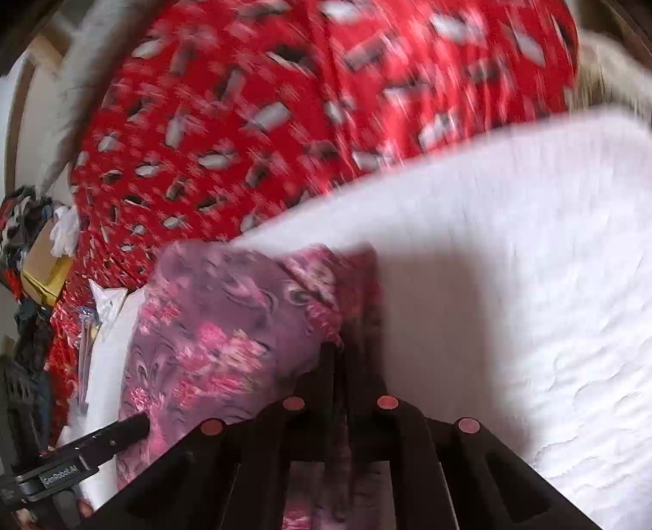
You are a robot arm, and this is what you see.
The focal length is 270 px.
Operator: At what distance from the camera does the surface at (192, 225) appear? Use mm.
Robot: ~362 mm
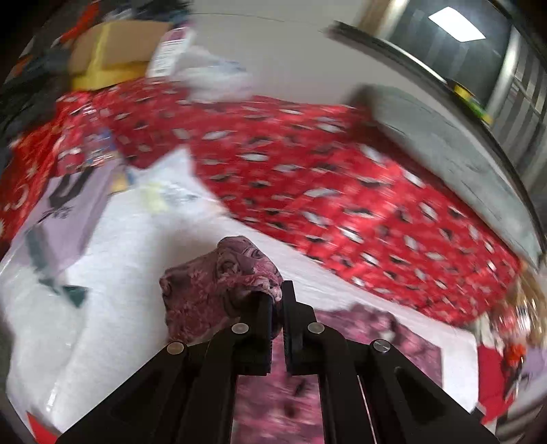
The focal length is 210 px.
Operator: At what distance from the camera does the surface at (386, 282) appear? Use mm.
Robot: ~442 mm
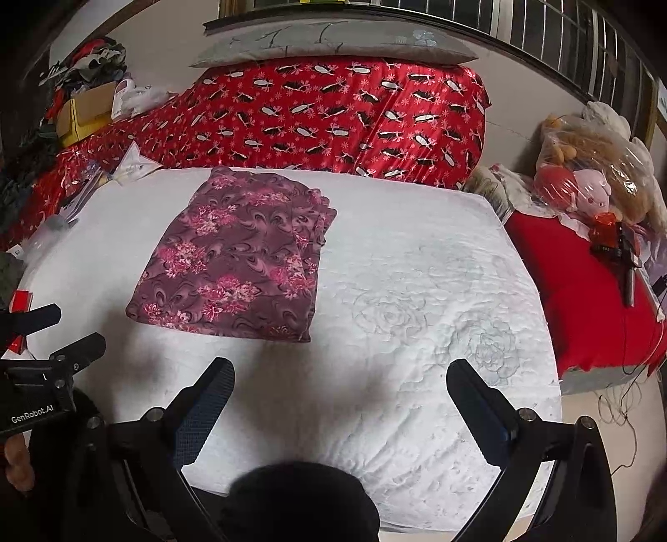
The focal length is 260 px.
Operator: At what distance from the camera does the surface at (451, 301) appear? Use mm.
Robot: ~294 mm
